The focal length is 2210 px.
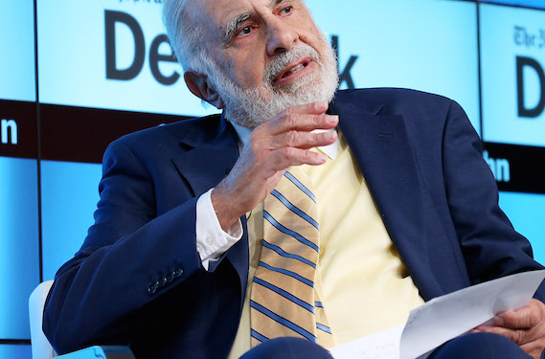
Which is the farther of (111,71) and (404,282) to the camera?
(111,71)

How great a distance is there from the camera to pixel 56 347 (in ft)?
12.5

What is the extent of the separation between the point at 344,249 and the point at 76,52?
2.63 metres

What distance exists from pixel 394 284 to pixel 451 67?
146 inches

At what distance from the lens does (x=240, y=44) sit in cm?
462

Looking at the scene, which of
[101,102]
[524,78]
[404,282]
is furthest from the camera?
[524,78]

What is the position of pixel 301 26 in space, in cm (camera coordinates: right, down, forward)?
(6, -32, 462)

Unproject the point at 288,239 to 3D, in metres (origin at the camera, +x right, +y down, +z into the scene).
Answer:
(0.03, 0.11, 3.99)

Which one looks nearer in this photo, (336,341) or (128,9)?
(336,341)

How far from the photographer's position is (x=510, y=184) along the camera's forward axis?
7459mm

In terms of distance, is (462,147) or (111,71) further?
(111,71)

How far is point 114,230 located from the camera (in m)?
4.12

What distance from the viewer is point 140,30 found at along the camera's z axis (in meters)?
6.69

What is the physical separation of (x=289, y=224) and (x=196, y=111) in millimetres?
2762

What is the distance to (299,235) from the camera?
13.1 feet

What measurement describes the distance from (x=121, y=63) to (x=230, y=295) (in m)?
2.80

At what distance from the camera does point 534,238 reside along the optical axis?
7449mm

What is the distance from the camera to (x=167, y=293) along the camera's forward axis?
3.71m

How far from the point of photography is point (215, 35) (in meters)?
4.66

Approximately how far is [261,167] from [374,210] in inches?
23.8

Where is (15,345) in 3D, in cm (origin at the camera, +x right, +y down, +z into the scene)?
(-71, 46, 616)

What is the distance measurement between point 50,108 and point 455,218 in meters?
2.42

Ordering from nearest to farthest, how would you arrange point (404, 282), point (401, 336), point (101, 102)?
point (401, 336) → point (404, 282) → point (101, 102)
